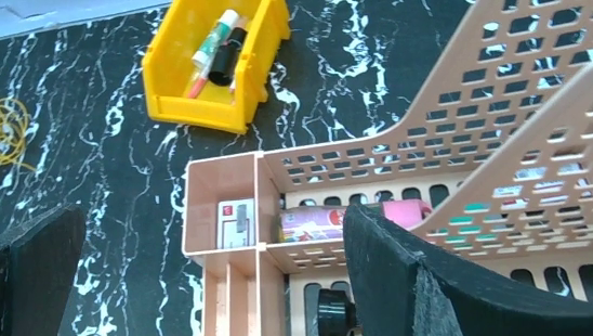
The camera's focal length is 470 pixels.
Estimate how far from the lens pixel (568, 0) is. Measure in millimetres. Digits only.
264
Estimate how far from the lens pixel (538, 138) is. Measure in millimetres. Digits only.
225
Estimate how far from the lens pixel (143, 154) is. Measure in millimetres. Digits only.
527
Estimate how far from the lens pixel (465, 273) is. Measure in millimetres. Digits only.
92
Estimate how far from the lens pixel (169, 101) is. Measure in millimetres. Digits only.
494
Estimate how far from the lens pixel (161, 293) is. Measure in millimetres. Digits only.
449
